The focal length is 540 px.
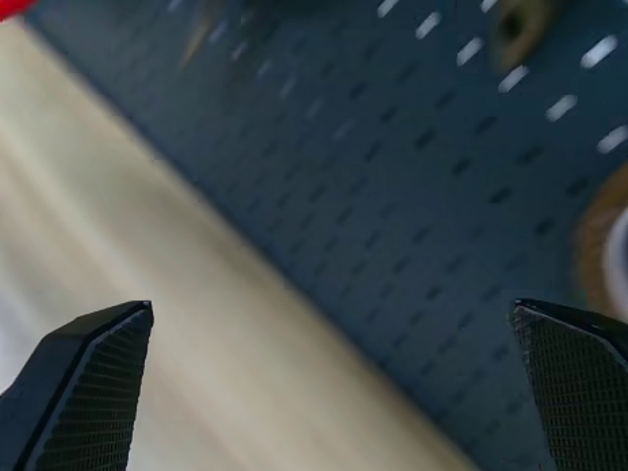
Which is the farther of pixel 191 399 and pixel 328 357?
pixel 328 357

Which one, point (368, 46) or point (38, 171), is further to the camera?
point (38, 171)

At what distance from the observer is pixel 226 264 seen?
40.5 centimetres

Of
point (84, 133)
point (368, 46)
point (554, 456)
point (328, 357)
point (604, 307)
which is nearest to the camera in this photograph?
point (554, 456)

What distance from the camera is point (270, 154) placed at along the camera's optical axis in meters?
0.381

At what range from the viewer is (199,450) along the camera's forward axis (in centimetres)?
29.4

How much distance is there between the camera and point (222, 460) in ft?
0.962

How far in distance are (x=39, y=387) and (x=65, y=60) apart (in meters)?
0.578

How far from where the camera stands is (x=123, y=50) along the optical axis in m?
0.470

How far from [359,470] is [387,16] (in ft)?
0.836

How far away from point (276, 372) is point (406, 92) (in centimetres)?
19.2

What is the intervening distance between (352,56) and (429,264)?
0.411 feet

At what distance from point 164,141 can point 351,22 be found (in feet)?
0.791

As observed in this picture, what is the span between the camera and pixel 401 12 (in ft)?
0.874

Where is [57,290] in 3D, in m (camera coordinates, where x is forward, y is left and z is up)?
(0.340, 0.171, -0.036)

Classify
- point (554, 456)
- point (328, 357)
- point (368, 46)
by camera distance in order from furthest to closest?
1. point (328, 357)
2. point (368, 46)
3. point (554, 456)

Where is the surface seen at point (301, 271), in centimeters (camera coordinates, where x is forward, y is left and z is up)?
(40.2, 1.0, -2.7)

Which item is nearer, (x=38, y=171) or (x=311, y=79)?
(x=311, y=79)

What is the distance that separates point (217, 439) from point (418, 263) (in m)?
0.158

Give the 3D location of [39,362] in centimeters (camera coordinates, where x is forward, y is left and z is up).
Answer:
(6.8, 3.7, -1.7)

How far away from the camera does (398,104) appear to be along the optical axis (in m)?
0.288

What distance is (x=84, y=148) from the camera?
0.455 metres

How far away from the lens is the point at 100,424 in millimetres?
73
